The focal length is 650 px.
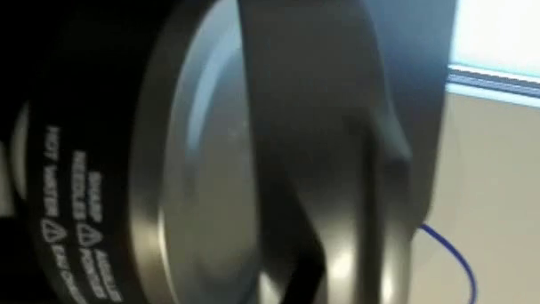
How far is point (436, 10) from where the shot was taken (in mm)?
399

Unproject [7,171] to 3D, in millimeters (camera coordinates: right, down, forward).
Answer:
(-75, 6, 204)

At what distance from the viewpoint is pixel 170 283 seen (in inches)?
6.83

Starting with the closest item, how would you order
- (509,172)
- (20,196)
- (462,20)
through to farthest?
(20,196) < (509,172) < (462,20)

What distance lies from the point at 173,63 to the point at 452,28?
1.015 ft

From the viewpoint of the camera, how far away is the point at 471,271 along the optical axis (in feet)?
3.00

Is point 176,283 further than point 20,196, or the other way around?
point 20,196

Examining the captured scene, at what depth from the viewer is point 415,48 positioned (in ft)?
1.25

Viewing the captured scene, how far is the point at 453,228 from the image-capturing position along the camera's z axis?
921 millimetres

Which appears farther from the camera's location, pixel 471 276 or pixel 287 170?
pixel 471 276

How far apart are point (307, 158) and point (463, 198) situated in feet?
2.64

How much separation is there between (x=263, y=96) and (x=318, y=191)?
24 millimetres

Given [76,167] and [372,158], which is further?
[76,167]

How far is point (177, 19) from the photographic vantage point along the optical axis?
17.5 cm

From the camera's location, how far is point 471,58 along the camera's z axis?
94.8 centimetres

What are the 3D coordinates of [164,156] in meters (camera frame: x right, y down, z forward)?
(-0.025, 0.001, 0.165)

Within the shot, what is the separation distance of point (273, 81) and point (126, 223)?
55mm

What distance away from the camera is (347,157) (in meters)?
0.15

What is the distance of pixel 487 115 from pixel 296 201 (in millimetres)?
774

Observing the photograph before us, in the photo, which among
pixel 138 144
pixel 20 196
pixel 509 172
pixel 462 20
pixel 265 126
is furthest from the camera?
pixel 462 20

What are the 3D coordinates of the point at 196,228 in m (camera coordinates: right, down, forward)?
(-0.019, 0.021, 0.180)

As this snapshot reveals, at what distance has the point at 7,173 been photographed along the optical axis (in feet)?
0.67

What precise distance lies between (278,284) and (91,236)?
0.180 ft
